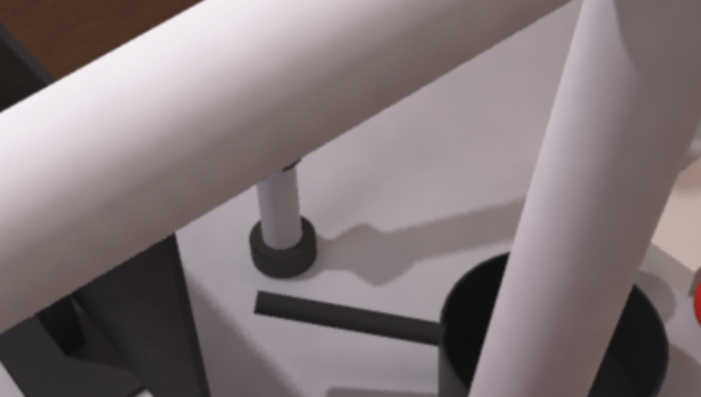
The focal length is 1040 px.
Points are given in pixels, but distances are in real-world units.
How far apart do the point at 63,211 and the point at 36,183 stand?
0.012 m

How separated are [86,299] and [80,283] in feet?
2.097

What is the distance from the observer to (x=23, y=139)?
32.6cm

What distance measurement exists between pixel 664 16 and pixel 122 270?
49.2 centimetres

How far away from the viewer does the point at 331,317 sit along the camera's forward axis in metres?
0.938

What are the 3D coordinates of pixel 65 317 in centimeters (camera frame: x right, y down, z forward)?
(-28.3, 11.8, 102.6)

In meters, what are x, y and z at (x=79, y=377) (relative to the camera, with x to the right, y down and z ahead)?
(-0.272, 0.180, 1.042)

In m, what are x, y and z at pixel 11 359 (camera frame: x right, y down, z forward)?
(-0.347, 0.164, 1.058)

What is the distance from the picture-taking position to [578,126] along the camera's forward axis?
18.72 inches

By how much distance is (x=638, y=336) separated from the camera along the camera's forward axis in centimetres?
99.3

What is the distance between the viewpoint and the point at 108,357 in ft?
3.469

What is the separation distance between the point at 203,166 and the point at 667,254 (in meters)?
0.849

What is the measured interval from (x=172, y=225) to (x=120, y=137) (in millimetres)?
38

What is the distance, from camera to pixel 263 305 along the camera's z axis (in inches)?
36.78

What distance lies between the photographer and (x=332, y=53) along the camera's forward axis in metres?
0.338

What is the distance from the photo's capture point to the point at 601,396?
1.022 metres

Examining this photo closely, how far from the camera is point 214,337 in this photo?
3.555 feet
